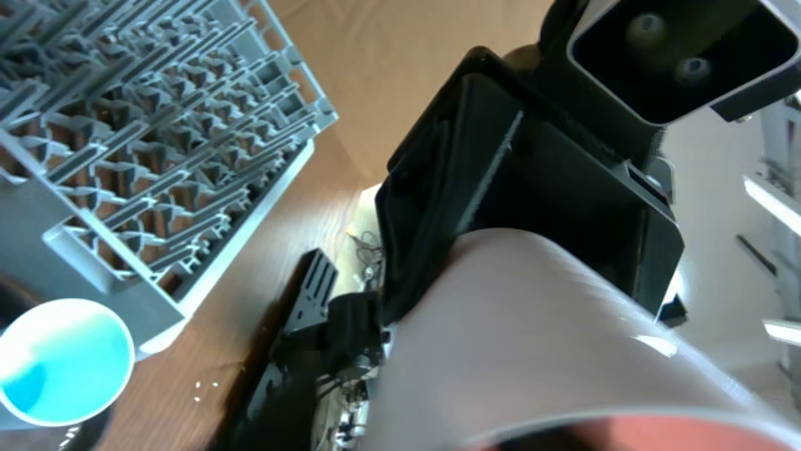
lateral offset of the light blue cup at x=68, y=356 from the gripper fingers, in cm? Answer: 23.2 cm to the left to line up with the light blue cup at x=68, y=356.
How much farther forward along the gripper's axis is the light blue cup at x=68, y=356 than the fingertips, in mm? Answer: Still 139 mm.
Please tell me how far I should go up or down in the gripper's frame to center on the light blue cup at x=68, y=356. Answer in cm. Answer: For the arm to point straight at the light blue cup at x=68, y=356, its up/down shift in the end effector's frame is 13.2 cm down.
